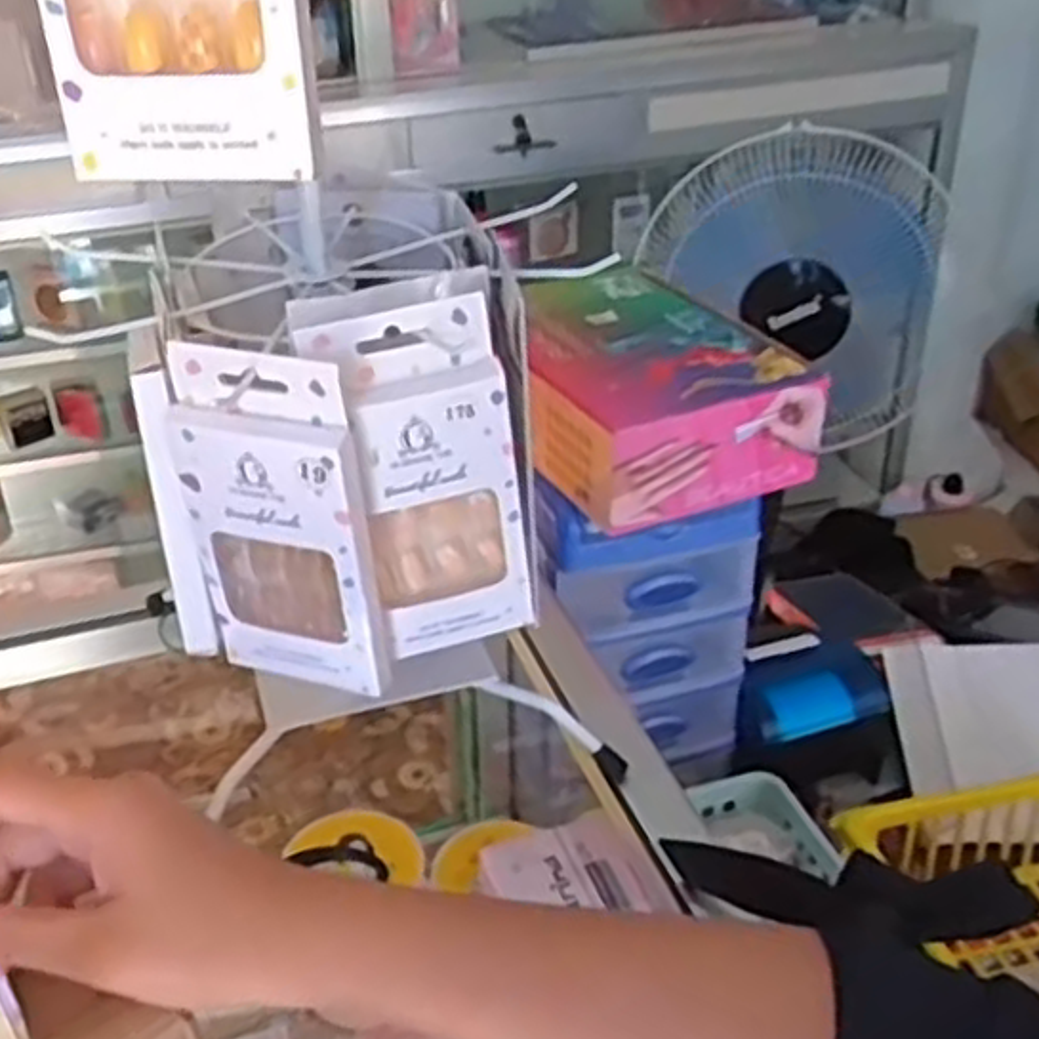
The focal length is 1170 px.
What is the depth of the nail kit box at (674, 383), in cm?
71.3
